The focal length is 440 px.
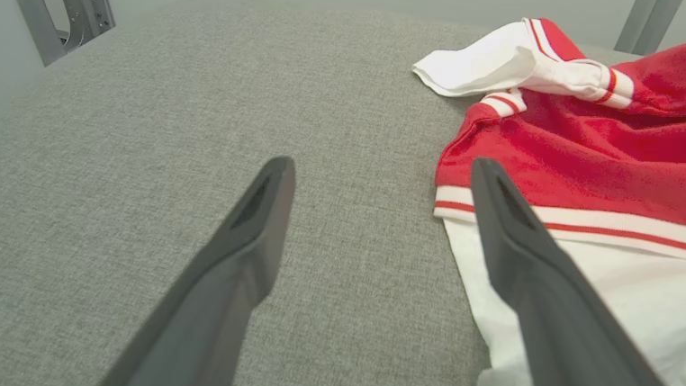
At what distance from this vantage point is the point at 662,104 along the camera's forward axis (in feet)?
0.79

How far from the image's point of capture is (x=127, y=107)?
27.4 centimetres

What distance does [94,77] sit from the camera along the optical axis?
29.9 centimetres

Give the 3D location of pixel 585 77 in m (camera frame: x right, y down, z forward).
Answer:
(0.139, -0.066, 0.239)

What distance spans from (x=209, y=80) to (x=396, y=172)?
147 mm

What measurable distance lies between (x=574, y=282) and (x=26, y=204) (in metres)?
0.24

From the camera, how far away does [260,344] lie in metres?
0.18

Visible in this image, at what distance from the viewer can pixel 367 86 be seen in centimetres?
29.7

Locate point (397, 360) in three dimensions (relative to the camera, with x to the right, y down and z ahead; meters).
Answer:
(0.021, 0.063, 0.172)

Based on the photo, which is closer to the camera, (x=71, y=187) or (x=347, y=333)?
(x=347, y=333)

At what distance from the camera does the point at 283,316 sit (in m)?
0.18

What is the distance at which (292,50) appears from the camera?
330mm

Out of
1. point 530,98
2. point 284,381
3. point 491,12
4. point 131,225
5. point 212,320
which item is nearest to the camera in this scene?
point 212,320

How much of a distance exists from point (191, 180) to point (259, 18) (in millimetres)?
200

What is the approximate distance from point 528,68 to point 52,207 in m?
0.26

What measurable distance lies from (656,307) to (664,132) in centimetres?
10.9

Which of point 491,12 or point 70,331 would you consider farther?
point 491,12

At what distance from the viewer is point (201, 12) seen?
0.38 m

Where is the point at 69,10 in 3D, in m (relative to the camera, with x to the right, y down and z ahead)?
(-0.485, -0.324, 0.770)

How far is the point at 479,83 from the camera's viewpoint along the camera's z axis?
26.6cm

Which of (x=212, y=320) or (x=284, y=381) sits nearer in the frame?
(x=212, y=320)

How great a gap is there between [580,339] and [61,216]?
22.3cm

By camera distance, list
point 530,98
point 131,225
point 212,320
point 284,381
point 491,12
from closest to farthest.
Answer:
point 212,320, point 284,381, point 131,225, point 530,98, point 491,12
